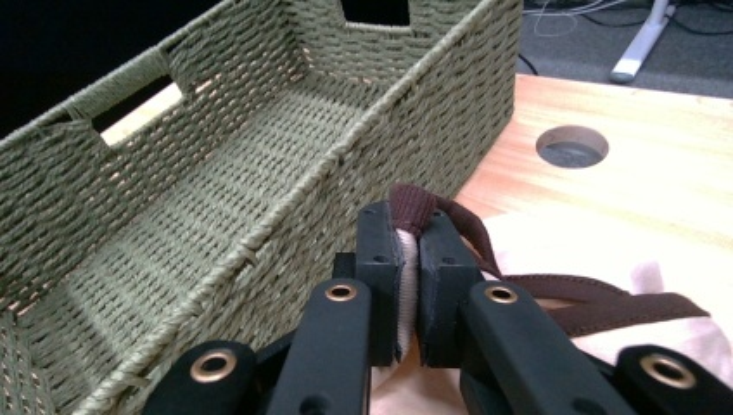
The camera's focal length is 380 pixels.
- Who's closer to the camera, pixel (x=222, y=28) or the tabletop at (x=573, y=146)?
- It's the tabletop at (x=573, y=146).
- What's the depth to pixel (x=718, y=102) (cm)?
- Estimated at 27.8 cm.
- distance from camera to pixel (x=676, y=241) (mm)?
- Pixel (x=676, y=241) sits about 220 mm away.
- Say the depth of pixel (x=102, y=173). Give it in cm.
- Estimated at 31.5 cm.
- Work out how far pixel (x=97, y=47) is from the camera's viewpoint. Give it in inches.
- Looks like 34.1 in.
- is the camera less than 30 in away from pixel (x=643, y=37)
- No
